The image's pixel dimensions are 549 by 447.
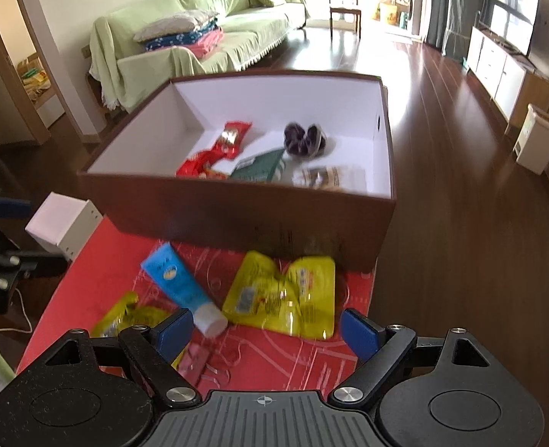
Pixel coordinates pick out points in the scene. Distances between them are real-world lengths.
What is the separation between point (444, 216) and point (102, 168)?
132.6 cm

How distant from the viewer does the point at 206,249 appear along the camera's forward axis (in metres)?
0.332

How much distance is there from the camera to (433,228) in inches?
44.54

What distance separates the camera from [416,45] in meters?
2.856

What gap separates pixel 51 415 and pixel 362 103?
0.441 meters

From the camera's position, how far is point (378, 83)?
1.136 feet

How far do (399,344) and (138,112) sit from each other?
43.0 cm

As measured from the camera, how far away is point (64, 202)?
3.065 ft

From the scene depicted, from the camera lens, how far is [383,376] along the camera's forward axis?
6.2 centimetres

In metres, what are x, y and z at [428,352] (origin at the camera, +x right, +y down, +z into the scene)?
(0.053, 0.042, 0.079)

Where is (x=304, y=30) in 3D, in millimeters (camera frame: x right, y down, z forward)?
(420, -2561, 3148)

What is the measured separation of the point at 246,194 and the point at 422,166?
4.719 ft

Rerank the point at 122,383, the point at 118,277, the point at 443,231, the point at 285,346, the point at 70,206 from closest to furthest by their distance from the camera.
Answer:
1. the point at 122,383
2. the point at 285,346
3. the point at 118,277
4. the point at 70,206
5. the point at 443,231

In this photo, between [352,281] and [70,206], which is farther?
[70,206]

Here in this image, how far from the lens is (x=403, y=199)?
49.01 inches

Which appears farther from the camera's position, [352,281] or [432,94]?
[432,94]

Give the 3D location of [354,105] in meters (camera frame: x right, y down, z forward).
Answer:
(0.118, -0.175, 0.386)

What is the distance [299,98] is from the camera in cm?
40.2

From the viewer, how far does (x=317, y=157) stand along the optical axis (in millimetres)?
410

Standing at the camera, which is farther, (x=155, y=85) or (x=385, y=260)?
(x=155, y=85)

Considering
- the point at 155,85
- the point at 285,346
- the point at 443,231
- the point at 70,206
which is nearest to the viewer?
the point at 285,346

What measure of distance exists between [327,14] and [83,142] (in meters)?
3.424

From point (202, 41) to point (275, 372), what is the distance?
1.787 meters
